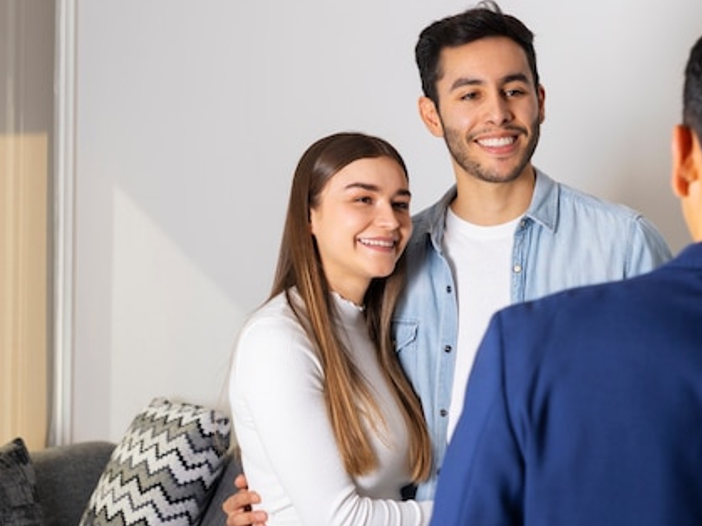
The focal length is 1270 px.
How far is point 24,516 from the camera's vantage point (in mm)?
3293

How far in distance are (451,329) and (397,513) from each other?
15.8 inches

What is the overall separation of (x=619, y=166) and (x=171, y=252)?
158 centimetres

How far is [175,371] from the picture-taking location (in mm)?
3869

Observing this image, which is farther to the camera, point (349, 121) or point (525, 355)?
point (349, 121)

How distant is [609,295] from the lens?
3.81 ft

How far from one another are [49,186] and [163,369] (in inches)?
30.7

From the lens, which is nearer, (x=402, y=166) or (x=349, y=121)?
(x=402, y=166)

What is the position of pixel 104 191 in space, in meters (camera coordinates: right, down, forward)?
(-0.79, -0.23, 4.08)

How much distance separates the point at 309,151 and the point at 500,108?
372mm

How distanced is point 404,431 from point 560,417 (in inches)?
45.7

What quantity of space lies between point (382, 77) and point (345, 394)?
124cm

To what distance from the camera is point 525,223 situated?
95.1 inches

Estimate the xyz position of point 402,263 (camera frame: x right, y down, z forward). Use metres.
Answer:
(0.10, 0.00, 2.51)

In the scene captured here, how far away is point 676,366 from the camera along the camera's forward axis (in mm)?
1128

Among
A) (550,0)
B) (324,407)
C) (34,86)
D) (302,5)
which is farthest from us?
(34,86)

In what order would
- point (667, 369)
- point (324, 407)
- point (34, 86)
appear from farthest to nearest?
point (34, 86), point (324, 407), point (667, 369)

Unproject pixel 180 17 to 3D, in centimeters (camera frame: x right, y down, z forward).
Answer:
(-51, -74, 381)

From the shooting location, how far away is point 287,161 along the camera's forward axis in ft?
11.4

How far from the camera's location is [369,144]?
93.3 inches

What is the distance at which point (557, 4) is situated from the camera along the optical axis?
2841 mm

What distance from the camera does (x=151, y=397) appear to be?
13.0ft

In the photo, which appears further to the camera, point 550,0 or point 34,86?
point 34,86
